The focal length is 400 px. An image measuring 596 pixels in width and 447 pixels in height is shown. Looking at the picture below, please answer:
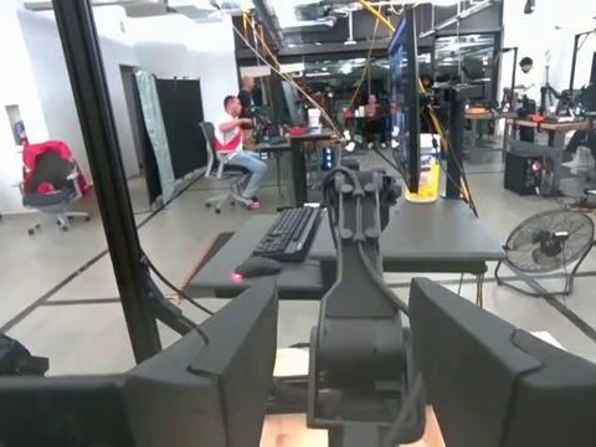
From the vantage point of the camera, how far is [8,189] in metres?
5.049

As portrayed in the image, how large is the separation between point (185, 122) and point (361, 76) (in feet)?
8.230

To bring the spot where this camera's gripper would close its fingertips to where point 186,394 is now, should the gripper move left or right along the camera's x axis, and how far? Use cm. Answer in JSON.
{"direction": "left", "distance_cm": 2.5}

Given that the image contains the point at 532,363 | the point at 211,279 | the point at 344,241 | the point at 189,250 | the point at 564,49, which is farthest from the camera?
the point at 564,49

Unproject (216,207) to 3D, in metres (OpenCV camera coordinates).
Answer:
(-0.985, -0.188, 4.909)

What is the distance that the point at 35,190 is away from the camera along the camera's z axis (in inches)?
193.68

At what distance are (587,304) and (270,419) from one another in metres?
2.591

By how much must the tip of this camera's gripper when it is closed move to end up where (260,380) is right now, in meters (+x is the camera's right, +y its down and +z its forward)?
(-0.021, 0.012, -0.028)

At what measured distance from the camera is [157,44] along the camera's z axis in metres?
5.526

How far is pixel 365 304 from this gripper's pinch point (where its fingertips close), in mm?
218

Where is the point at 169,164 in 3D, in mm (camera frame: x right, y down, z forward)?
(-1732, -796, 5463)

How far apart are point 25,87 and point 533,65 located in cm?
634.9

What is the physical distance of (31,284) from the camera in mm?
3320

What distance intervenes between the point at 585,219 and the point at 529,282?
561 millimetres

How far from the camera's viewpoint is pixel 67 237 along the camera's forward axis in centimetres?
444.6

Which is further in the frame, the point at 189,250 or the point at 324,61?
the point at 324,61

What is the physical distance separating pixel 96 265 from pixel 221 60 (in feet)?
11.157

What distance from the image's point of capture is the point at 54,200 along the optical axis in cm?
487.6

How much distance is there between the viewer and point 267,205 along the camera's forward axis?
4.855 meters

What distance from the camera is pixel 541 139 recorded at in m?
4.975

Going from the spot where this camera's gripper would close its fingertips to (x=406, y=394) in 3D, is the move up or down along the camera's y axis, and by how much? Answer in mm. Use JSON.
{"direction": "down", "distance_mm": 105}

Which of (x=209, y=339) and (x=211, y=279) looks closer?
(x=209, y=339)

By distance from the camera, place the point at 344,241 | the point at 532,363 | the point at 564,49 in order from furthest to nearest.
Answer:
the point at 564,49
the point at 344,241
the point at 532,363

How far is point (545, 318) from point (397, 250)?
193.1cm

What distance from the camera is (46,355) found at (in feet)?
7.712

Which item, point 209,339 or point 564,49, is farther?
point 564,49

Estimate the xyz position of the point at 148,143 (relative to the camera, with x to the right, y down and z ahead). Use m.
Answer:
(-1.983, -1.063, 5.372)
